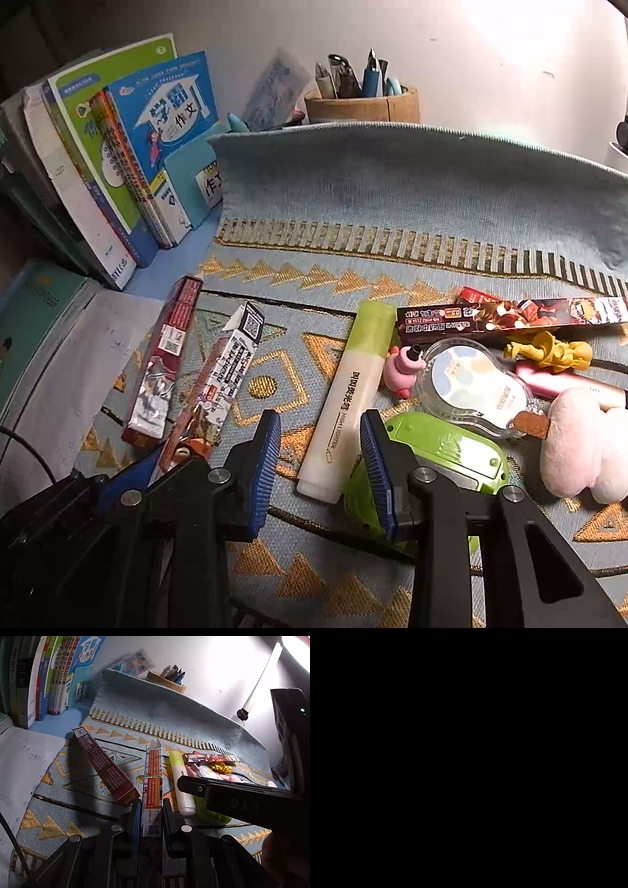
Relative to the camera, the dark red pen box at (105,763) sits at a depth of 13.5 cm.
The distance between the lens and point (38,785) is 10.9 cm.
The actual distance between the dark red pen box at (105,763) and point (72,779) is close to 4.8 cm.
